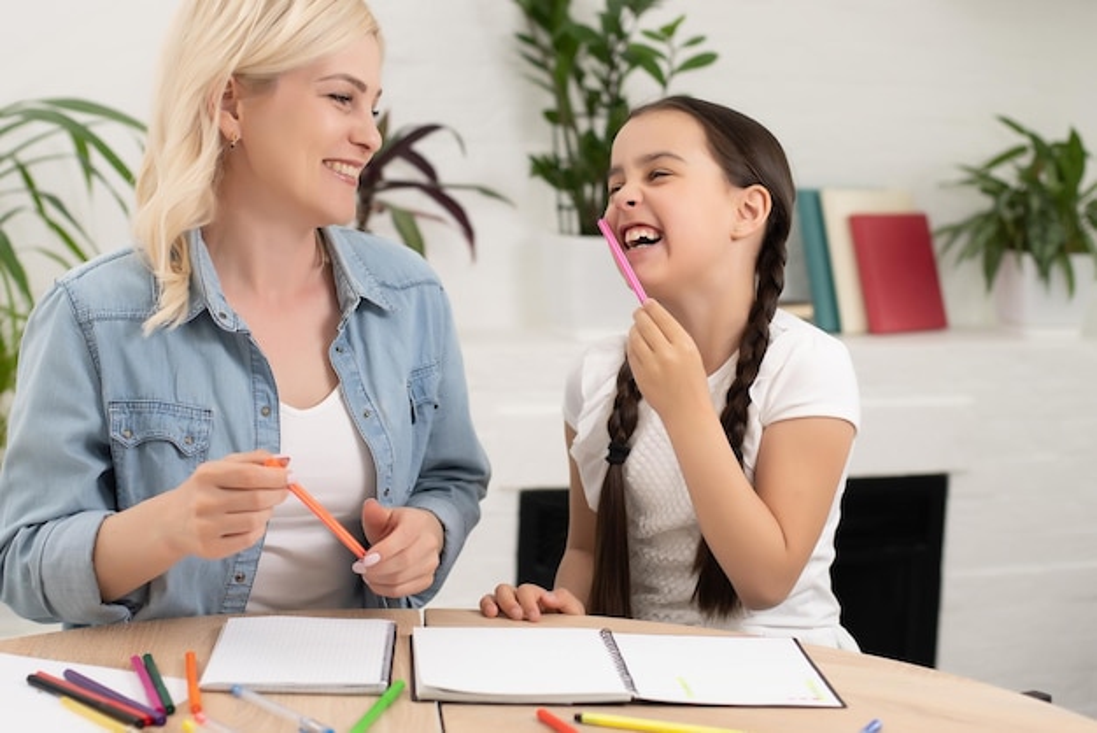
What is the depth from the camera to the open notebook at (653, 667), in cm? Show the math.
Opposite edges: (413, 664), (819, 670)
Physical span across the view ≈ 35.9 cm
Apparent span = √((819 − 413)² + (670 − 664)²) = 406 px
Focal length ≈ 1350 px
Depth = focal length × physical span ÷ apparent span = 1350 × 35.9 ÷ 406 = 119.4 cm
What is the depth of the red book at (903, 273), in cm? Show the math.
Opposite edges: (887, 214), (909, 332)
Physical span across the view ≈ 25.9 cm
Apparent span = √((909 − 887)² + (332 − 214)²) = 120 px
Depth = focal length × physical span ÷ apparent span = 1350 × 25.9 ÷ 120 = 291.4 cm
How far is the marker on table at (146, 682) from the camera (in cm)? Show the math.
Opposite edges: (135, 654), (163, 717)
Physical span across the view ≈ 5.7 cm
Apparent span = √((163 − 135)² + (717 − 654)²) = 69 px
Depth = focal length × physical span ÷ apparent span = 1350 × 5.7 ÷ 69 = 111.5 cm
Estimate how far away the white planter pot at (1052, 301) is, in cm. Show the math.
Opposite edges: (992, 289), (1092, 289)
Physical span across the view ≈ 22.1 cm
Apparent span = 1092 − 992 = 100 px
Depth = focal length × physical span ÷ apparent span = 1350 × 22.1 ÷ 100 = 298.4 cm
